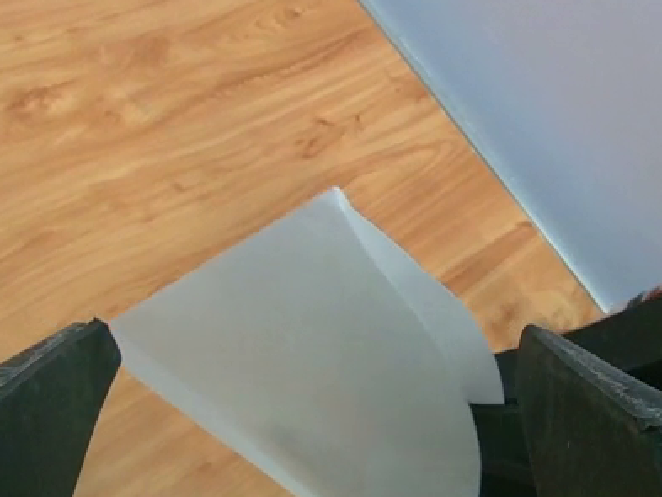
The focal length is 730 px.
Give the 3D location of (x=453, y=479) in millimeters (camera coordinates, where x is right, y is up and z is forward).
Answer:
(28, -53, 166)

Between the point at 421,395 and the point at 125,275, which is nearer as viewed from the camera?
the point at 421,395

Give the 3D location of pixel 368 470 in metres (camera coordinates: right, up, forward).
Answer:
(0.009, -0.054, 0.176)

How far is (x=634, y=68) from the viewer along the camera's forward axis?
66.9 cm

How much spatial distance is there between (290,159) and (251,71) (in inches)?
3.61

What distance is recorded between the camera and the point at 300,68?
0.679 metres

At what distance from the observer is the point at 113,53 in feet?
1.941

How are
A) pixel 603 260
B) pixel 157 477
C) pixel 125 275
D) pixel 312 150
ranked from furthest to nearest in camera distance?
pixel 603 260, pixel 312 150, pixel 125 275, pixel 157 477

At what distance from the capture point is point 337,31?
28.50 inches

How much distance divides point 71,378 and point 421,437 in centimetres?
7.9

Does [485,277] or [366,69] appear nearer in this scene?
[485,277]

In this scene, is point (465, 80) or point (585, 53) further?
point (465, 80)

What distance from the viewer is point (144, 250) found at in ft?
1.731

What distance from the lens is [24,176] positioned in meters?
0.511

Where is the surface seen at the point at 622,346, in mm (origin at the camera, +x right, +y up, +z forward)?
(61, -20, 154)

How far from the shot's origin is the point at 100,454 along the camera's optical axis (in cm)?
45.5

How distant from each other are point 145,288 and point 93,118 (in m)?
0.144

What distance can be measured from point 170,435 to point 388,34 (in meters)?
0.485

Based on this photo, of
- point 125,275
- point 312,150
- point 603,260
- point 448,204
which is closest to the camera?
point 125,275

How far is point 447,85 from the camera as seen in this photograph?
0.783 metres

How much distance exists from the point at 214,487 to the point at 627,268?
0.492m

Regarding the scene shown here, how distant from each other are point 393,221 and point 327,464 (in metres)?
0.478

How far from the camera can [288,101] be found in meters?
0.654
